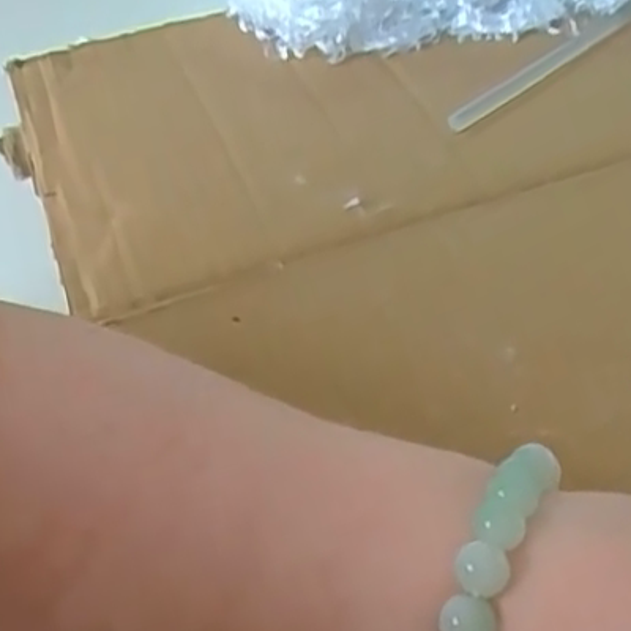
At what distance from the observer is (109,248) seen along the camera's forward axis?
0.35 metres

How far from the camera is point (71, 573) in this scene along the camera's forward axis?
20.7cm

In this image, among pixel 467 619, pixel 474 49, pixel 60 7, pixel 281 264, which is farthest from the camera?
pixel 60 7

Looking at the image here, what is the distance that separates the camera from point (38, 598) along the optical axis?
0.690 ft

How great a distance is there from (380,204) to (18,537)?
194 millimetres

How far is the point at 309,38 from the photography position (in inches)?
16.67

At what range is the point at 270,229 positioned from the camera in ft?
1.15

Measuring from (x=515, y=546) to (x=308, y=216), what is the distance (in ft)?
0.64

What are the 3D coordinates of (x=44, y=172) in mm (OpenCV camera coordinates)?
(-109, -58, 391)

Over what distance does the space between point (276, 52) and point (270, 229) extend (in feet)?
0.41

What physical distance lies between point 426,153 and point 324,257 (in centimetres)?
6.9

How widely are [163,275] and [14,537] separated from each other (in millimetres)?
145

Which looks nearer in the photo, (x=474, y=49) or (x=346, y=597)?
(x=346, y=597)

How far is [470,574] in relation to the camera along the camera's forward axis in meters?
0.18

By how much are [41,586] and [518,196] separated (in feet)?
0.76

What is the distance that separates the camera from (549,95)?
1.324ft

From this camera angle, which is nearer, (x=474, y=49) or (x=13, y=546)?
(x=13, y=546)

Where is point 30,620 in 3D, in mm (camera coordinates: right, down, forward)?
(-62, 66, 216)

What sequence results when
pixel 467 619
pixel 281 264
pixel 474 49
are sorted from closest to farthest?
pixel 467 619, pixel 281 264, pixel 474 49

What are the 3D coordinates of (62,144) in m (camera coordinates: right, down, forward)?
(-0.104, -0.071, 0.400)

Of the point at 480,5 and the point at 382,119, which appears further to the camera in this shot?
the point at 480,5

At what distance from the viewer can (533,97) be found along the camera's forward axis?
1.319ft

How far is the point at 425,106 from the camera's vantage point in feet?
1.34
